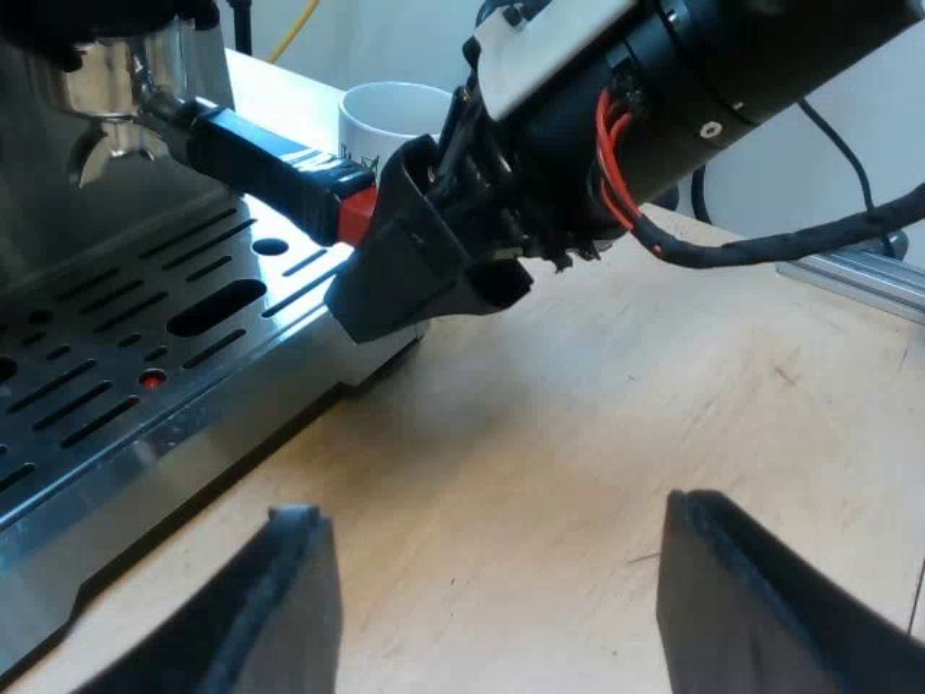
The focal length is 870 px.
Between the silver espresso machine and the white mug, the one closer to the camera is the silver espresso machine.
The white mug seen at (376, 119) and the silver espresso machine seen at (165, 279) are 19.3 centimetres apart.
